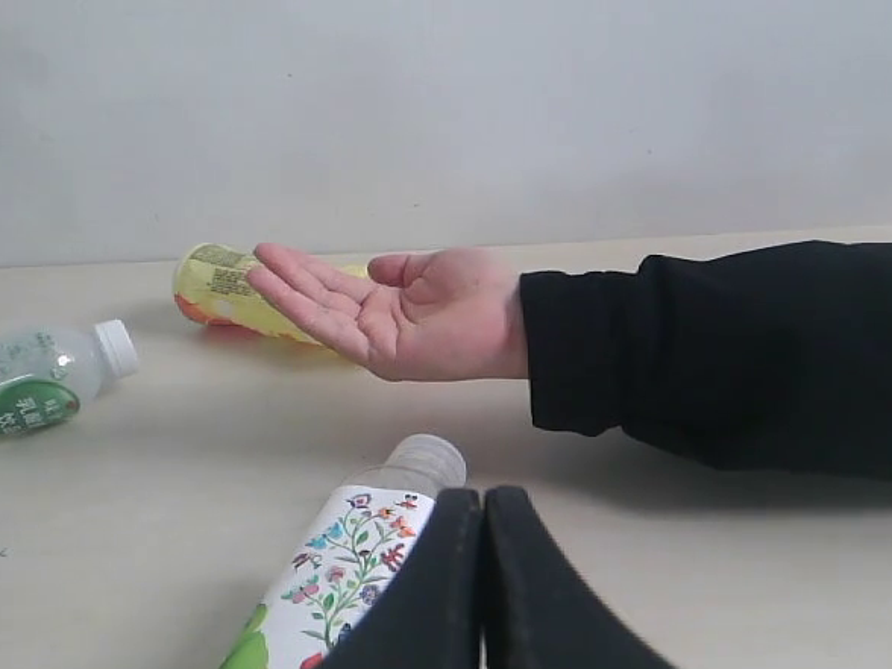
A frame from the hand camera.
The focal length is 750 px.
Which side of the palm, left or right in the camera view, faces away from the bottle seen at (x=47, y=372)?
(A) left (B) right
=> B
Copying the photo's arrangement of the palm and the bottle seen at (x=47, y=372) onto a shelf, which side would the bottle seen at (x=47, y=372) occupy, left or right?
(A) right (B) left
=> B
